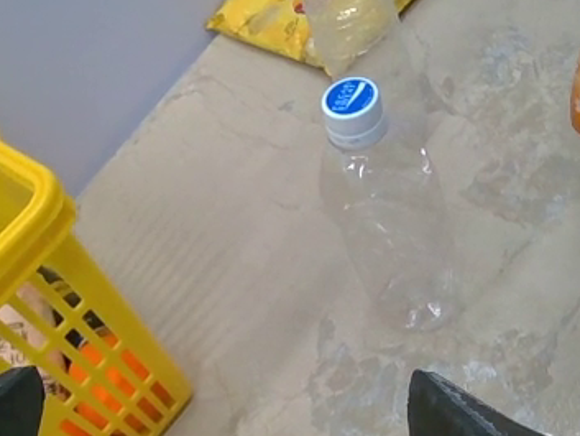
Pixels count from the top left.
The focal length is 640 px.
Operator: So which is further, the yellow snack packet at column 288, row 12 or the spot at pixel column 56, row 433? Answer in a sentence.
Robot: The yellow snack packet at column 288, row 12 is the more distant one.
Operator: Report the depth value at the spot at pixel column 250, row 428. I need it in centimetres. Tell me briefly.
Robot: Looks like 46.8cm.
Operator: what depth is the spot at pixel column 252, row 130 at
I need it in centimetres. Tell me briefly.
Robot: 68.0cm from the camera.
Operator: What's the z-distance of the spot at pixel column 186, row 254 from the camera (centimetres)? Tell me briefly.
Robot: 60.5cm from the camera.
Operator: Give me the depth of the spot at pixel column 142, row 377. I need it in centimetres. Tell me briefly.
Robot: Roughly 44.0cm from the viewpoint.
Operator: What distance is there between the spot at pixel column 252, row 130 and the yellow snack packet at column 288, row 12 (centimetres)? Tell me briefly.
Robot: About 15.6cm.
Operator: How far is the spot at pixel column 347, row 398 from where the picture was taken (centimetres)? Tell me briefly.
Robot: 45.5cm or so.
